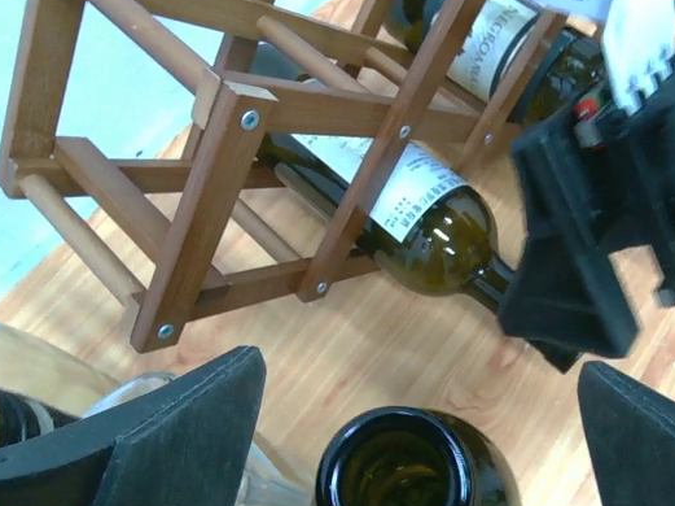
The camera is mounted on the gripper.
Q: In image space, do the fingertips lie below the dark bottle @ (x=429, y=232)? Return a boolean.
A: True.
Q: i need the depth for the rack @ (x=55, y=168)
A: About 0.276 meters.
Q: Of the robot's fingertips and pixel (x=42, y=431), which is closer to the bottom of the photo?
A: Pixel (x=42, y=431).
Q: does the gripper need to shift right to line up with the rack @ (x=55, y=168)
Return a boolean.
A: False
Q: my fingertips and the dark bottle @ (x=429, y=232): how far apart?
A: About 0.182 meters.
